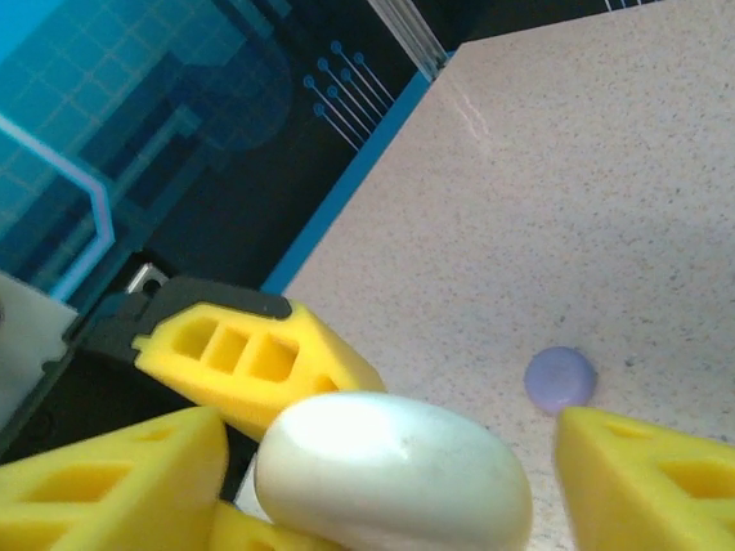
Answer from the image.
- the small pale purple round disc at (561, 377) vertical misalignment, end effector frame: Down by 17 centimetres.
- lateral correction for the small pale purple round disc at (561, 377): Right by 12 centimetres.
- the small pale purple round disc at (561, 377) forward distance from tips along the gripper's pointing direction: 21 centimetres.
